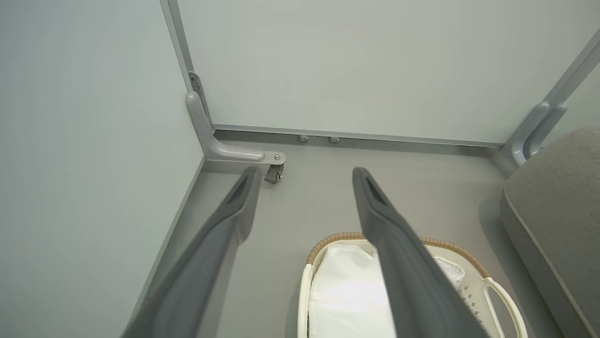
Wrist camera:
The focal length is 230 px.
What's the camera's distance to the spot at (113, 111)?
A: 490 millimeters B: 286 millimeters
B
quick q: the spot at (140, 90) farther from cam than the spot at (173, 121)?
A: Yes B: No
B
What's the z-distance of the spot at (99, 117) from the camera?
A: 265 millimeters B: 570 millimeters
A
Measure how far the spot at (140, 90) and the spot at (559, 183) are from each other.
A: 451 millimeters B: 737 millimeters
B
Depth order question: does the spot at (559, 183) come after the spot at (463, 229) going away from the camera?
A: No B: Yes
A
